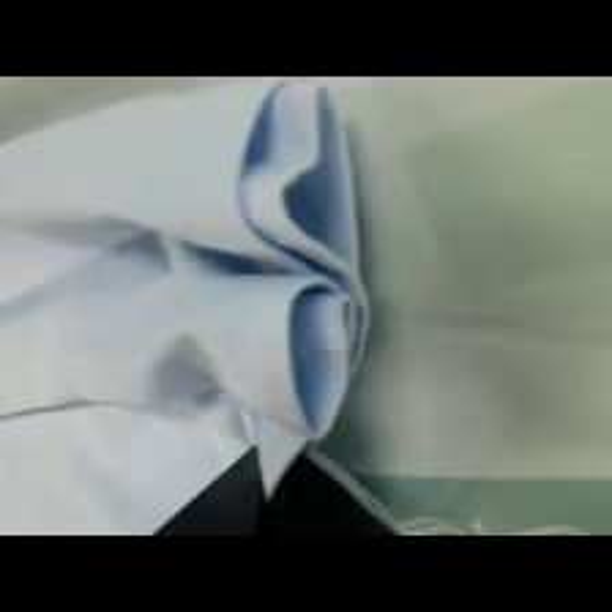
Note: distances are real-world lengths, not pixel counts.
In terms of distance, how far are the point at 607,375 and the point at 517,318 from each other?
23mm

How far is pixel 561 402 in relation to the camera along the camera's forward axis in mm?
147

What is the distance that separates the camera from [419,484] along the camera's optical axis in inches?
7.27

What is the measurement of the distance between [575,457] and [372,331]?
0.058m

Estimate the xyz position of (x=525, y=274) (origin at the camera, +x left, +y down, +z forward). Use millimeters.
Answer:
(-56, -14, 136)

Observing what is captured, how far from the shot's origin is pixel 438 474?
179 mm

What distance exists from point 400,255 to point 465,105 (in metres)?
0.037

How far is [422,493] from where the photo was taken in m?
0.186

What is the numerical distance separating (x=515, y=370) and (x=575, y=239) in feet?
0.117

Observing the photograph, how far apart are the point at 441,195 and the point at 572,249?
2.9cm

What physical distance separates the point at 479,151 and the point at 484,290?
32 mm

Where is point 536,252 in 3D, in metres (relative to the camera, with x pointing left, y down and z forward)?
(-0.057, -0.018, 0.132)

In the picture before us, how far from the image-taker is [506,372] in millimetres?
151

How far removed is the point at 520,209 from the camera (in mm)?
129

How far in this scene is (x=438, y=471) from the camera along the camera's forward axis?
179 mm

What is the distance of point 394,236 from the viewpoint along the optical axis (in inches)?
5.82

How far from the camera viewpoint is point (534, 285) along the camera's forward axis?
13.6 centimetres

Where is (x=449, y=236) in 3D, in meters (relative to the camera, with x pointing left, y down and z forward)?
(-0.041, -0.023, 0.141)
